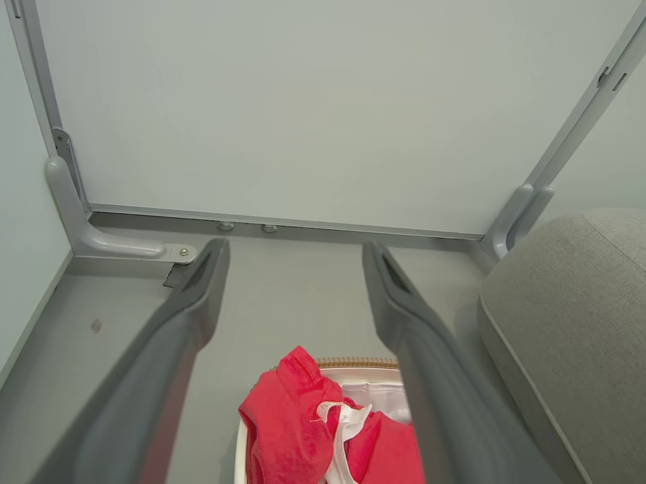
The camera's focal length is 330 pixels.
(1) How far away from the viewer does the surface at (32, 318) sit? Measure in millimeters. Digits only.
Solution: 421
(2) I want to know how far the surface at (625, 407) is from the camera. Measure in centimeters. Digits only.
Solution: 40.1
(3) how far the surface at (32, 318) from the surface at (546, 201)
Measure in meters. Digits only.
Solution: 1.065
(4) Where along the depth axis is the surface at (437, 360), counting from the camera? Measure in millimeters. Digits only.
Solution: 66
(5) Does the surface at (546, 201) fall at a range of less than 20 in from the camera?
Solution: No.
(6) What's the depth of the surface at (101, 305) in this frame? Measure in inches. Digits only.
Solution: 21.9
